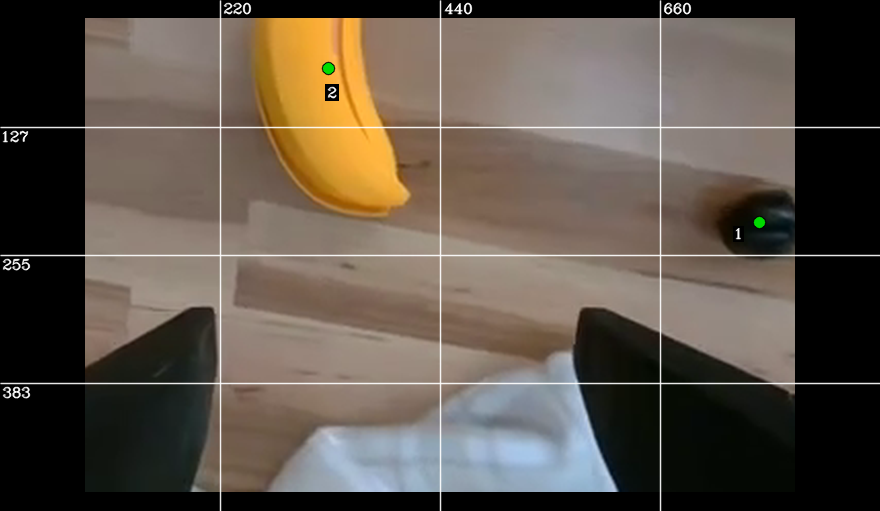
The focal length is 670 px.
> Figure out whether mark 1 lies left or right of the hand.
right
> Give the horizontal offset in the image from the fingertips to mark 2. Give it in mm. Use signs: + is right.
-17
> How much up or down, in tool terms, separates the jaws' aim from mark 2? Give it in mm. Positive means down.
-32
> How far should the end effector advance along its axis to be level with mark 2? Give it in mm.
105
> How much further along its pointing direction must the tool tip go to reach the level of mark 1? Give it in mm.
117
